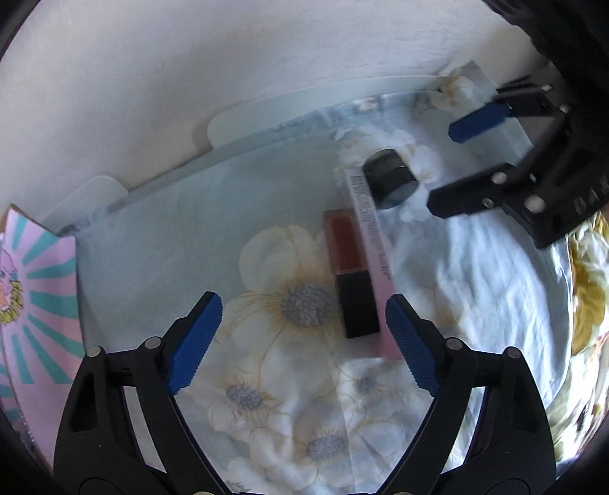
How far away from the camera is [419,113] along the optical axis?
0.636 feet

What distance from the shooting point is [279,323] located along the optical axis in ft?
0.430

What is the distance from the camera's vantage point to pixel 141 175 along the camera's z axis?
18.4 cm

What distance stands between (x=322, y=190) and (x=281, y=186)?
0.030 m

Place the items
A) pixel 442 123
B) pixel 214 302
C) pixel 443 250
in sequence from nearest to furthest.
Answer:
pixel 214 302, pixel 443 250, pixel 442 123

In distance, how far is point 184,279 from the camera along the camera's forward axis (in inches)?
5.54

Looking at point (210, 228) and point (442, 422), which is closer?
point (442, 422)

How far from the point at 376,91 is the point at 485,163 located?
0.131 m

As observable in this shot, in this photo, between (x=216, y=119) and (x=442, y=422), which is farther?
(x=216, y=119)

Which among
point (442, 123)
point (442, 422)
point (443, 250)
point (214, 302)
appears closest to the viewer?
point (442, 422)

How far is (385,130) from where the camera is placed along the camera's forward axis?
0.181 metres

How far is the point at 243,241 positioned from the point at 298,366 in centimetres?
8.5

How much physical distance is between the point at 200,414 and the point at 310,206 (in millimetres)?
160

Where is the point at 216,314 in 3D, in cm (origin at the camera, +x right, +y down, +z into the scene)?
(-4.1, 3.2, 10.1)

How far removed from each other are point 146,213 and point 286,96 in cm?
15.2

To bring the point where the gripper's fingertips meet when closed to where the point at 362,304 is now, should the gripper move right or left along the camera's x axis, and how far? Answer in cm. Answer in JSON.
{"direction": "right", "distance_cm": 3.2}

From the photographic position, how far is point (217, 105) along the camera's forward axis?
0.158 meters

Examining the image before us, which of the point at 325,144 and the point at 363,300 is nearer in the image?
the point at 363,300

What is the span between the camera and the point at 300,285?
138mm

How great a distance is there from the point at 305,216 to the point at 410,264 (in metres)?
0.076

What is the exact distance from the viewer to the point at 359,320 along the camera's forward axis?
12.0 cm

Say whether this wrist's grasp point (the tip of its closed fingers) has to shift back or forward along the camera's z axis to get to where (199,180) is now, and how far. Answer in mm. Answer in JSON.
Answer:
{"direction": "forward", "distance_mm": 37}

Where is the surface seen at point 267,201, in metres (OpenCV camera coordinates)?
(-0.025, -0.030, 0.159)

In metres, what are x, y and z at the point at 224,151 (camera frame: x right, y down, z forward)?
(-0.067, -0.079, 0.178)

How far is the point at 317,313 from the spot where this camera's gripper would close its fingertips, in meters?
0.010

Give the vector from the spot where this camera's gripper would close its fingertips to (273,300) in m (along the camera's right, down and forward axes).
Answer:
(-0.018, -0.002, 0.005)

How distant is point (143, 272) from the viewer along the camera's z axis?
0.466ft
